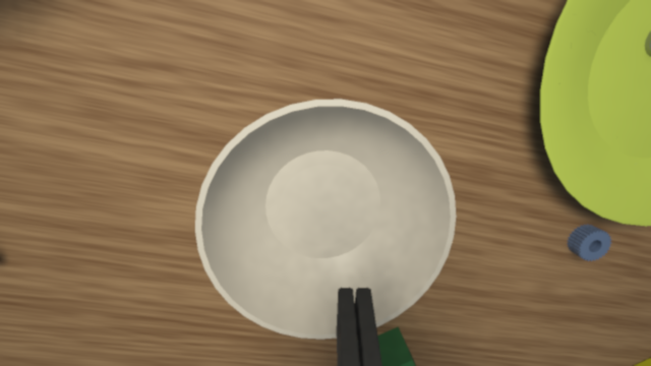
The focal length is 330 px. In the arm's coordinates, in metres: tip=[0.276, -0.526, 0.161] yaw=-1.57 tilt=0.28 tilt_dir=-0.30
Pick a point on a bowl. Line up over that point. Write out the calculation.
Bowl: at (324, 216)
Going straight down, the gripper lands at: (325, 203)
Gap right in the picture: about -0.001 m
Gap up in the picture: about -0.008 m
Picture right, in the arm's axes = (cos(yaw), sin(yaw)) = (cos(-1.57), sin(-1.57)) = (0.001, -1.000)
Picture up, in the arm's axes = (-sin(yaw), cos(yaw)) = (1.000, 0.001)
Move = gap right * picture right + gap up * picture up = -0.001 * (0.001, -1.000) + (-0.008) * (1.000, 0.001) = (-0.008, 0.001) m
Goal = tip + move = (0.276, -0.526) + (-0.008, 0.001) = (0.268, -0.525) m
Length of the move = sqrt((-0.008)^2 + 0.001^2) = 0.008 m
Lined up before moving (within 0.02 m)? 0.008 < 0.02, so yes
